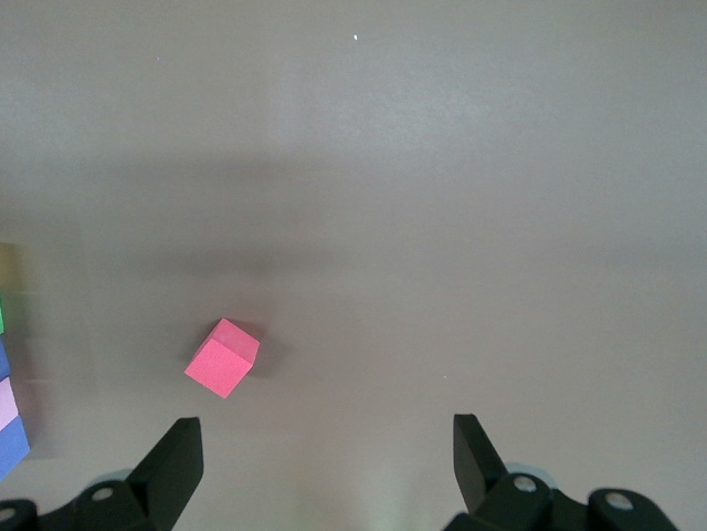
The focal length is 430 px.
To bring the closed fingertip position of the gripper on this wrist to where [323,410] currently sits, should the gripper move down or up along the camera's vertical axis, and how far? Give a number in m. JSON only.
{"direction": "down", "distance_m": 0.146}

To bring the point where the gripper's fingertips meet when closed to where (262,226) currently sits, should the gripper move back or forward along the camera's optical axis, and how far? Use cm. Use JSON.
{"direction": "forward", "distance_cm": 36.7}

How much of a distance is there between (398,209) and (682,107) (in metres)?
0.369

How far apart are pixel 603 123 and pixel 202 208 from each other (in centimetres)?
50.1

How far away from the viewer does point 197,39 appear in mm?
467

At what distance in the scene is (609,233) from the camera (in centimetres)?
56.1

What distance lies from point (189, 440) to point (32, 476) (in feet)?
2.228

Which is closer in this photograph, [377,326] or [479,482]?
[479,482]

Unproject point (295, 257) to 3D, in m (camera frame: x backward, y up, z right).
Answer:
(-0.545, 0.013, -0.077)

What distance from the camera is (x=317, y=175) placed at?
517mm

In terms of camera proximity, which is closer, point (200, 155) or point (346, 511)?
point (200, 155)

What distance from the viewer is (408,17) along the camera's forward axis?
47.3 cm

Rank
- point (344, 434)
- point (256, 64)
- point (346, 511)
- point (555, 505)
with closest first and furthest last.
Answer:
1. point (555, 505)
2. point (256, 64)
3. point (344, 434)
4. point (346, 511)

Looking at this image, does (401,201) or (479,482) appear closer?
(479,482)

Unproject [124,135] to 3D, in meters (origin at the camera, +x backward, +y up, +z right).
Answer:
(-0.491, 0.152, -0.268)

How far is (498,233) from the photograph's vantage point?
1.812ft

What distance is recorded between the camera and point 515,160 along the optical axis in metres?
0.526

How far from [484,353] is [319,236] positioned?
28.4cm

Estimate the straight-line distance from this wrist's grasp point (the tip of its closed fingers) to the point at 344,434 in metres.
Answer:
0.498

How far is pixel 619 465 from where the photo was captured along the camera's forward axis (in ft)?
2.210

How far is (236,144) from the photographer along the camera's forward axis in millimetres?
501

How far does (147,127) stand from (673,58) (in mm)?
623

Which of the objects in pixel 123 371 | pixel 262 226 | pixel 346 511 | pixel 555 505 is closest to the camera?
pixel 555 505

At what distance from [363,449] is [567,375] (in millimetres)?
318

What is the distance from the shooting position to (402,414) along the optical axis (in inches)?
24.48

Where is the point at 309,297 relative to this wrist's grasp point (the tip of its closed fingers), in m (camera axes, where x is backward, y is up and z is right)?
(-0.398, 0.021, -0.050)

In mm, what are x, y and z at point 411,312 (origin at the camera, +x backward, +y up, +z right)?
(-577, -61, 75)
